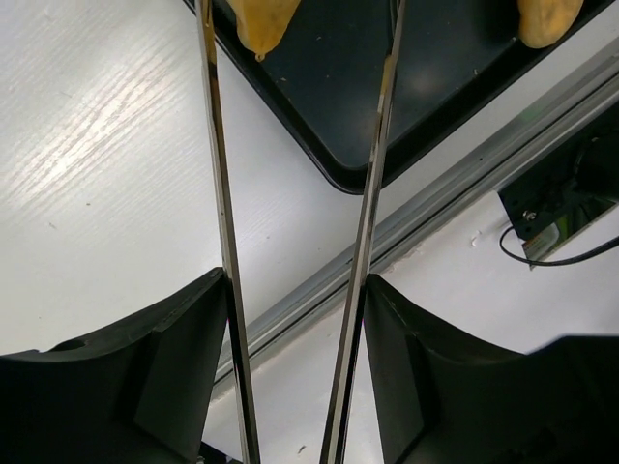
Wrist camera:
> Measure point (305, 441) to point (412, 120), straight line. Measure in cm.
38.8 cm
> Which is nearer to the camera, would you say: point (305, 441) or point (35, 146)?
point (35, 146)
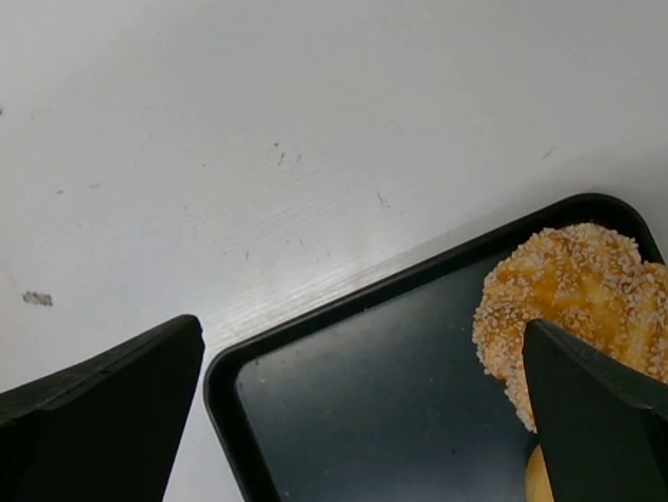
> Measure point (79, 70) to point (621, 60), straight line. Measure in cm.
42.7 cm
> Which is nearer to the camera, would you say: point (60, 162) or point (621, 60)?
point (621, 60)
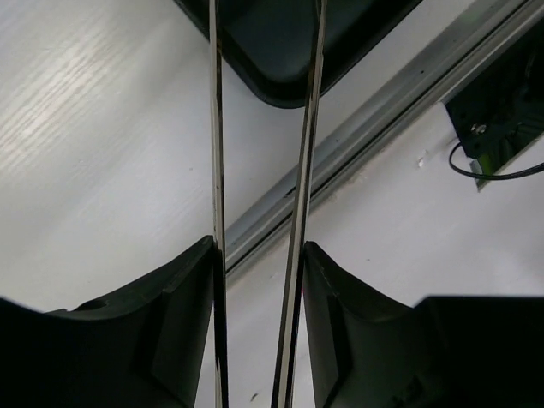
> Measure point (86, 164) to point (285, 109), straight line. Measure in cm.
15.0 cm
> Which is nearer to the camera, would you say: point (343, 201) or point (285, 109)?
point (285, 109)
